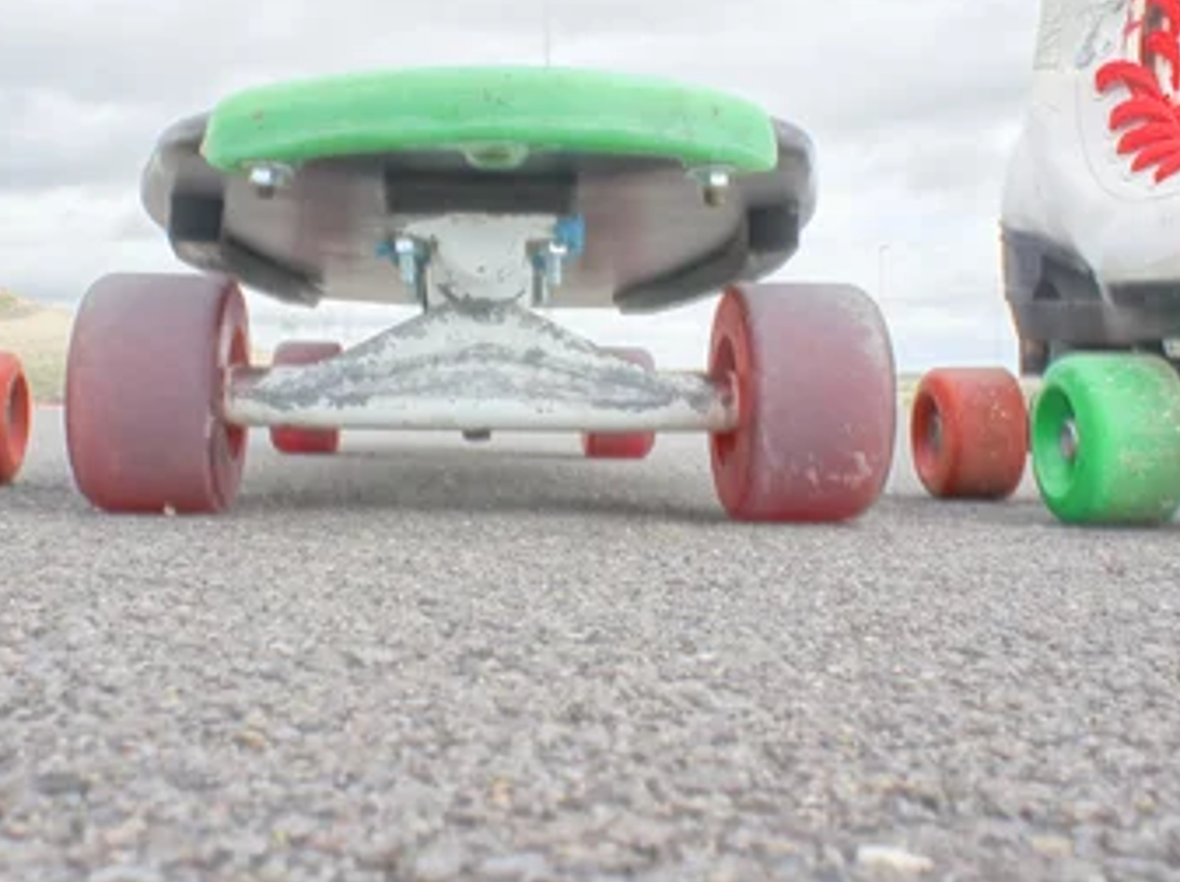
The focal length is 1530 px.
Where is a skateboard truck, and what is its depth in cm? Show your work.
Location: (477, 383)
Opposite edges: (229, 379), (723, 386)
Apparent span = √((723 − 229)² + (386 − 379)²) = 494 px
Physical span ≈ 15.5 cm
Distance = focal length × physical span ÷ apparent span = 1530 × 15.5 ÷ 494 = 48.0 cm
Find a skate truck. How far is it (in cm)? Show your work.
Location: (477, 285)
Opposite edges: (92, 292), (870, 299)
Apparent span = √((870 − 92)² + (299 − 292)²) = 778 px
Physical span ≈ 24.3 cm
Distance = focal length × physical span ÷ apparent span = 1530 × 24.3 ÷ 778 = 47.8 cm
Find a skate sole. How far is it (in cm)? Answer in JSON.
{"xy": [1167, 309], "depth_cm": 49.3}
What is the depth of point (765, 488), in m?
0.462
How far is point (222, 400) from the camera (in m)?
0.484
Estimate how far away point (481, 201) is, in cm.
52.8
